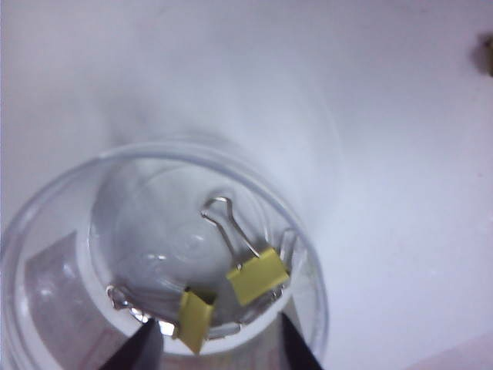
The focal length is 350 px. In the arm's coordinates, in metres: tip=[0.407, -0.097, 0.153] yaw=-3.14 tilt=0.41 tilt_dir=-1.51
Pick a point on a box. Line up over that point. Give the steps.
Box: at (70, 231)
Going straight down, the gripper lands at: (236, 252)
Offset right in the picture ≈ -0.074 m
Offset up in the picture ≈ 0.009 m
Picture right, in the arm's axes = (cos(yaw), sin(yaw)) = (cos(-3.14), sin(-3.14)) = (-1.000, -0.002)
Picture up, in the arm's axes = (-sin(yaw), cos(yaw)) = (0.002, -1.000)
Move = offset right · picture right + offset up · picture up = -0.074 · (-1.000, -0.002) + 0.009 · (0.002, -1.000) = (0.074, -0.009) m
Target = tip + move = (0.407, -0.097) + (0.074, -0.009) = (0.481, -0.106) m
Distance to move = √(0.074² + (-0.009)²) = 0.075 m
Already lined up (within 0.02 m)? 0.075 ≥ 0.02, so no
